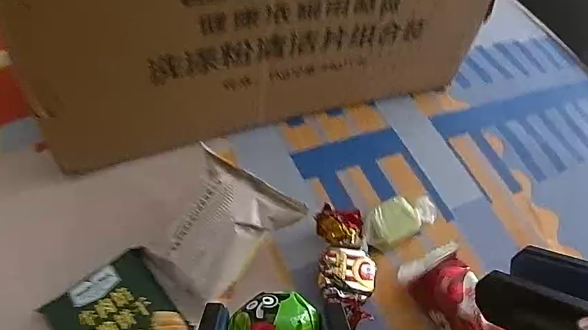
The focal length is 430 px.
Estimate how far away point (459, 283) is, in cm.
15.6
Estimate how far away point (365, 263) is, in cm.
16.6
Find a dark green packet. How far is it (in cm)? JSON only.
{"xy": [116, 320], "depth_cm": 14.8}
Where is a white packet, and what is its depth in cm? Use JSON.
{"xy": [213, 241], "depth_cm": 15.7}
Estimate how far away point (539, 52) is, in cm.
29.4
